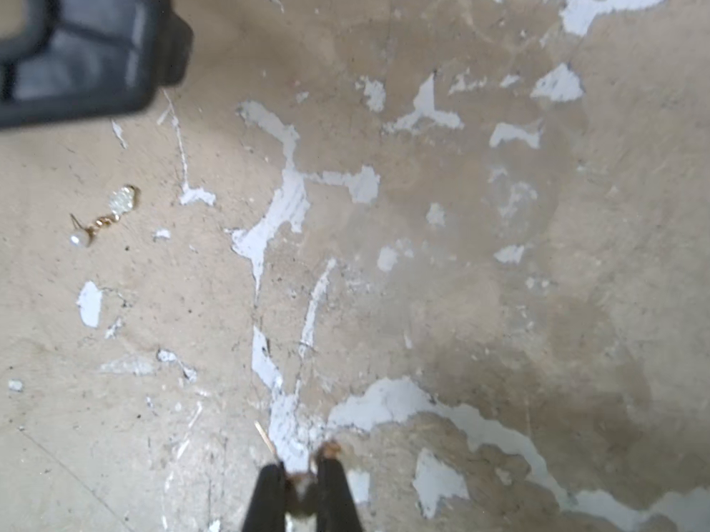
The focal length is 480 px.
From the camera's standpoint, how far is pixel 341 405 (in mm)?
162

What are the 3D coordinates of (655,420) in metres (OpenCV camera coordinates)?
(0.081, 0.039, 0.149)

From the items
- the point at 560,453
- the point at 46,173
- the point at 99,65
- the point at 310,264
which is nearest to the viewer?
the point at 99,65

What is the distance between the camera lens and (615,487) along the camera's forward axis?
0.483ft

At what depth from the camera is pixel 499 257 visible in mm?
164

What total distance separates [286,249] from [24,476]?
0.13 meters

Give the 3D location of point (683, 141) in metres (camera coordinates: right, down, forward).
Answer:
(0.101, -0.037, 0.162)

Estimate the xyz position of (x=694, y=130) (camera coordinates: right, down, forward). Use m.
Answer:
(0.104, -0.041, 0.162)

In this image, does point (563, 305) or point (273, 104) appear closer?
point (563, 305)

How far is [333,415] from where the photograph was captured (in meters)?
0.16

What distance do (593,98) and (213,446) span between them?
169 mm

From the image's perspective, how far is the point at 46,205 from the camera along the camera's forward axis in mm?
198

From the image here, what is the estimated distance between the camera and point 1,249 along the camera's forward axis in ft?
0.65

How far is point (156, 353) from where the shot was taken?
0.576 ft

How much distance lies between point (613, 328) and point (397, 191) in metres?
0.07

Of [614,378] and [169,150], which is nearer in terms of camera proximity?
[614,378]

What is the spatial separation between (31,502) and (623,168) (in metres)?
0.23

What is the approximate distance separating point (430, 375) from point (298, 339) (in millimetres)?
44

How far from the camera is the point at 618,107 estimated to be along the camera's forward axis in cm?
16.8

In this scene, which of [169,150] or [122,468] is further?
[169,150]

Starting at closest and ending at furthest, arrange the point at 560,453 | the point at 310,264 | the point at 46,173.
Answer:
the point at 560,453, the point at 310,264, the point at 46,173

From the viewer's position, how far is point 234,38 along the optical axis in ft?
0.65

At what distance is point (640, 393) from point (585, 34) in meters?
0.11
